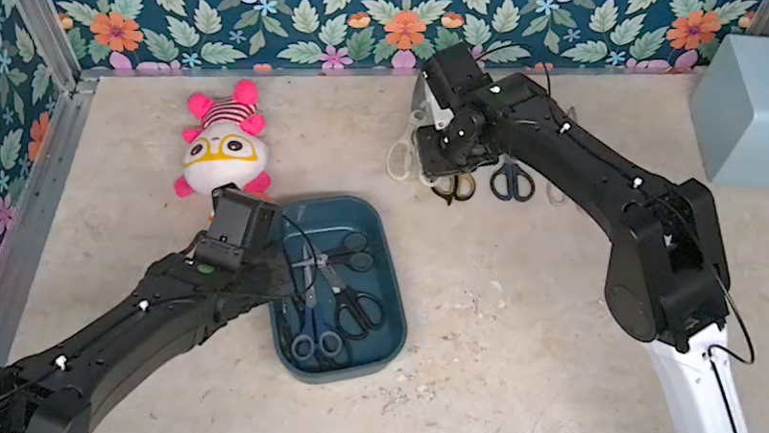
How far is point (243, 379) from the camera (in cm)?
89.3
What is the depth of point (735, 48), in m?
1.04
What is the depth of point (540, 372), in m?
0.90
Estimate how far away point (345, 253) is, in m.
0.98
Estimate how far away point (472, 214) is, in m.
1.05
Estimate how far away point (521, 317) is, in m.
0.94
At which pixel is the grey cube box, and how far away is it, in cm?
(767, 111), 96.7 cm
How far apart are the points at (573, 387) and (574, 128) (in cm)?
38.4
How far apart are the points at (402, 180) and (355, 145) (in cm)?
16.4
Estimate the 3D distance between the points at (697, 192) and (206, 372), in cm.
62.5
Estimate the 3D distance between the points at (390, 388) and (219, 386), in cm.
21.7
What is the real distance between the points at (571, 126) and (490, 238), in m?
0.37
